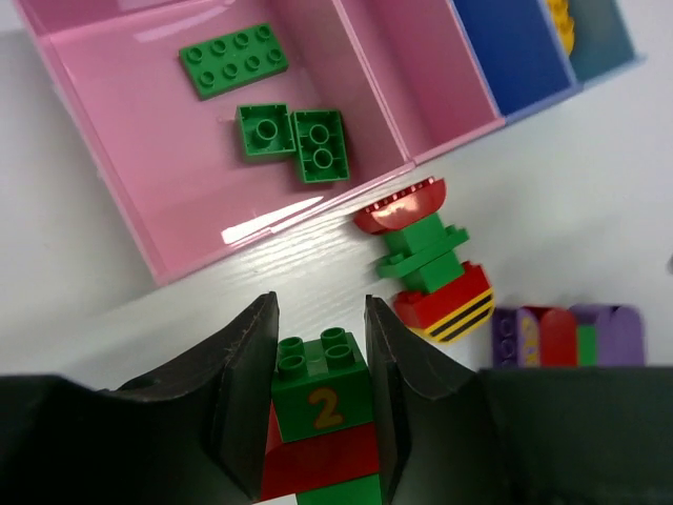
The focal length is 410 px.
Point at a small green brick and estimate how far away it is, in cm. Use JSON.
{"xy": [321, 384], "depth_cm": 13.0}
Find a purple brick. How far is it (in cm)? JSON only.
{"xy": [617, 323], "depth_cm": 33.6}
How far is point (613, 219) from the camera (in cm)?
38.6
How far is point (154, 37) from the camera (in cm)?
25.8
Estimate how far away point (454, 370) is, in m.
0.079
